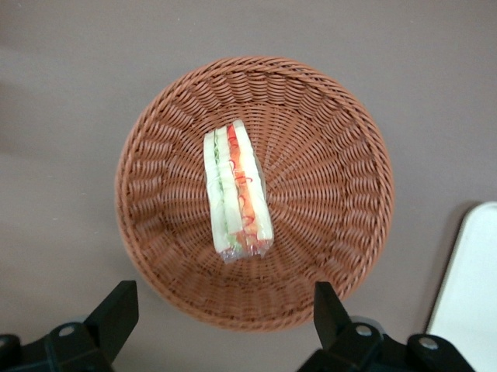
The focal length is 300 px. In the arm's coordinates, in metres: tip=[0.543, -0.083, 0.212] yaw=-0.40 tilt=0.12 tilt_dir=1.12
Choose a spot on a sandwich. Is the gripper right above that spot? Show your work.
Sandwich: at (237, 190)
Where the gripper would land: (235, 246)
Offset right in the image ≈ 0.002 m
Offset up in the image ≈ 0.047 m
Image right, in the arm's axes = (cos(yaw), sin(yaw)) = (cos(-0.40), sin(-0.40)) = (0.921, -0.389)
Image up, in the arm's axes = (-sin(yaw), cos(yaw)) = (0.389, 0.921)
Move = offset right × image right + offset up × image up = 0.002 × (0.921, -0.389) + 0.047 × (0.389, 0.921) = (0.020, 0.043) m
New position = tip + move = (0.543, -0.083) + (0.020, 0.043) = (0.563, -0.040) m
Length of the move = √(0.020² + 0.043²) = 0.047 m
Lined up (within 0.02 m)? 0.047 ≥ 0.02, so no
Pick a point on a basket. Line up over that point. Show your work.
Basket: at (330, 178)
Where the gripper would land: (235, 246)
Offset right in the image ≈ 0.109 m
Offset up in the image ≈ 0.056 m
Image right, in the arm's axes = (cos(yaw), sin(yaw)) = (cos(-0.40), sin(-0.40)) = (0.921, -0.389)
Image up, in the arm's axes = (-sin(yaw), cos(yaw)) = (0.389, 0.921)
Move = offset right × image right + offset up × image up = 0.109 × (0.921, -0.389) + 0.056 × (0.389, 0.921) = (0.122, 0.009) m
New position = tip + move = (0.543, -0.083) + (0.122, 0.009) = (0.665, -0.074) m
Length of the move = √(0.122² + 0.009²) = 0.122 m
Lined up before moving (within 0.02 m)? 0.122 ≥ 0.02, so no
